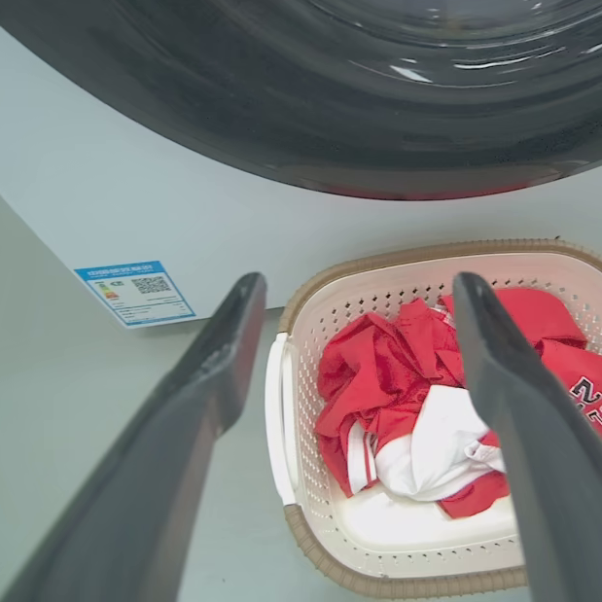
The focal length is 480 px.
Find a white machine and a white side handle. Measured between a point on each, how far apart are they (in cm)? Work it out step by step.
White machine: pixel (158, 219), depth ≈ 35.3 cm
White side handle: pixel (279, 367), depth ≈ 33.8 cm
Difference in the image plane ≈ 14.2 cm
Depth difference = 35.3 − 33.8 = 1.5 cm
Distance = √(difference in the image plane² + depth difference²) = √(14.2² + 1.5²) = 14.3 cm
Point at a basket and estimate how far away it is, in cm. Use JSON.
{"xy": [378, 540], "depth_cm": 38.2}
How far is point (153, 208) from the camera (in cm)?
34.2
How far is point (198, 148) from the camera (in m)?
0.267
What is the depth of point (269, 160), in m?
0.280
